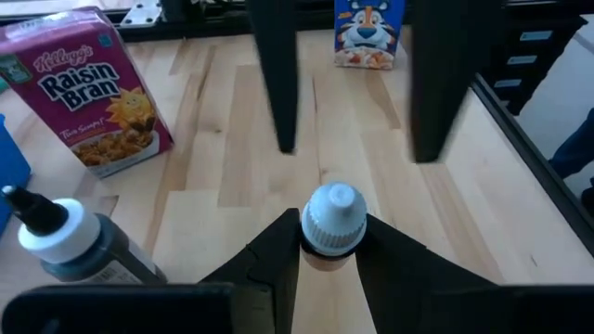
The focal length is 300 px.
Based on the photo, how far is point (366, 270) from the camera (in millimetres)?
92

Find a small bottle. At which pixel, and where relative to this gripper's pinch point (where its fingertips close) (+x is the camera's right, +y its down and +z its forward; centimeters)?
(335,213), offset (-0.1, -0.8, -3.1)

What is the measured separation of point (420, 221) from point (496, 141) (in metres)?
0.126

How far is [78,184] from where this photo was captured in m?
0.270

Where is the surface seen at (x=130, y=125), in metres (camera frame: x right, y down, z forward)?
(-0.144, -0.038, 0.254)

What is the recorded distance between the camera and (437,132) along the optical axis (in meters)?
0.072

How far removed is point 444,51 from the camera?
72 millimetres

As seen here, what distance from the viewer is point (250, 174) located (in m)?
0.270

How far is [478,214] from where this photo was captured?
235 mm

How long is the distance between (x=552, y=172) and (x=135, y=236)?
0.351 meters

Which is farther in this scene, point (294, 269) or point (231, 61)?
point (231, 61)

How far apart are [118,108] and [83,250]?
0.141 m

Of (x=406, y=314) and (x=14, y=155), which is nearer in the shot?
(x=406, y=314)

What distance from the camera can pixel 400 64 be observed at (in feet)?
1.230

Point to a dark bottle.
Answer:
(69,246)

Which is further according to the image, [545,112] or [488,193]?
[545,112]

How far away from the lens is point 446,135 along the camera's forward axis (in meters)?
0.072

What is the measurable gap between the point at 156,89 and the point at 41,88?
160 millimetres

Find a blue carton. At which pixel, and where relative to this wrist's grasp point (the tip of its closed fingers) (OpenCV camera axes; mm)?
(368,33), offset (68, -172, 226)

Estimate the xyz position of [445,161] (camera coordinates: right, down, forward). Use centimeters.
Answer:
(13.3, -0.7, 27.1)

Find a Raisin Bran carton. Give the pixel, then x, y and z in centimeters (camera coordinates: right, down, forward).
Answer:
(93,93), at (-15.5, -5.8, 22.4)
